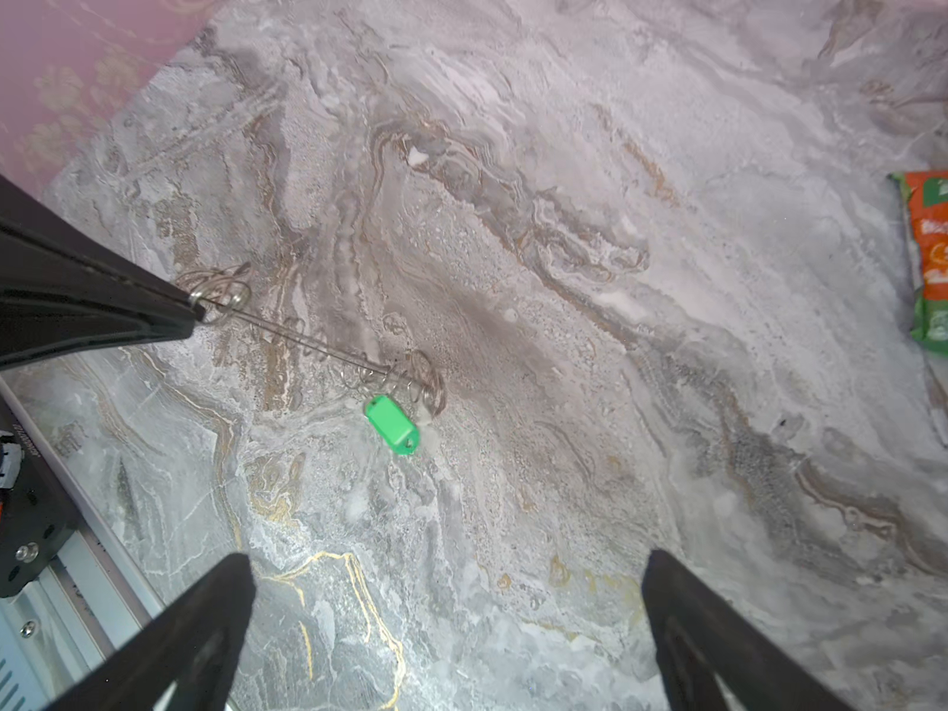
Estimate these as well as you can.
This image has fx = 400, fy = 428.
(1) Tool tip moves 7 cm along its heading. Still short of the green-tagged key @ (393, 425) afterwards?
1: Yes
2: No
Solution: 1
(2) Does the extended centerline of the gripper come within 4 cm of the green-tagged key @ (393, 425)?
1: Yes
2: No
Solution: 2
